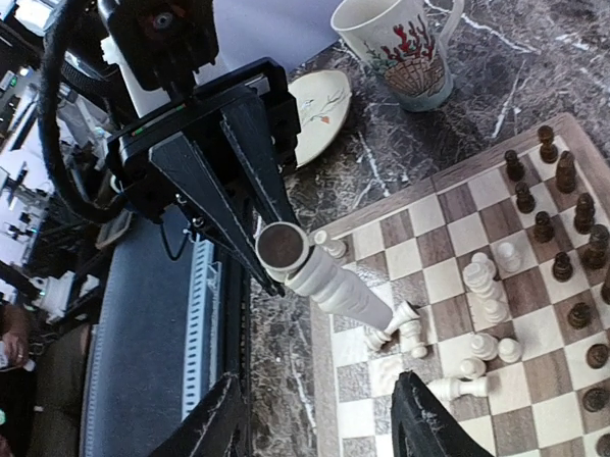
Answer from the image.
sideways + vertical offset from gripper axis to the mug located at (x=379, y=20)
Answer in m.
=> right 0.055 m / up 0.123 m
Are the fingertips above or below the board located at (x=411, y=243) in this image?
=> below
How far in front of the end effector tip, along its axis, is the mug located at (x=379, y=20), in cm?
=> roughly 26.4 cm
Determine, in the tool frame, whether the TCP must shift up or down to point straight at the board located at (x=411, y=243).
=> down
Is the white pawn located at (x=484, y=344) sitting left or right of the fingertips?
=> right
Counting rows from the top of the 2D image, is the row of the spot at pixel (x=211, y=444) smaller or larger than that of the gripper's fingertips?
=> larger
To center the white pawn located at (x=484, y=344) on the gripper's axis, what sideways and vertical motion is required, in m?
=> right 0.104 m / down 0.070 m
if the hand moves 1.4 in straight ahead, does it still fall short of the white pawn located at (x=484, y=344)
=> yes
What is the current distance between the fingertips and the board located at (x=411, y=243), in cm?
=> roughly 21.1 cm
